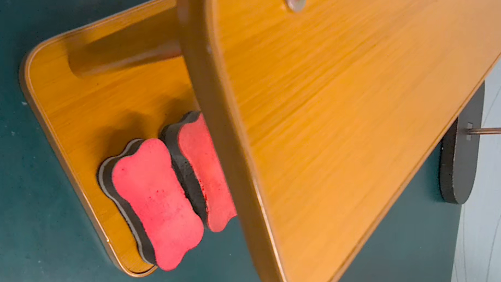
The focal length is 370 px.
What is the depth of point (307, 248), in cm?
10.4
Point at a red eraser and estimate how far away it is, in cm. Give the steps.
Position in the image: (135, 175)
Opposite edges: (124, 150), (184, 253)
Apparent size = √((184 - 124)² + (253 - 150)²) = 119 px
True size ≈ 6.7 cm
Depth = focal length × true size / apparent size = 370 × 6.7 / 119 = 20.8 cm
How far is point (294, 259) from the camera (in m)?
0.10
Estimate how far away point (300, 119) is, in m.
0.10
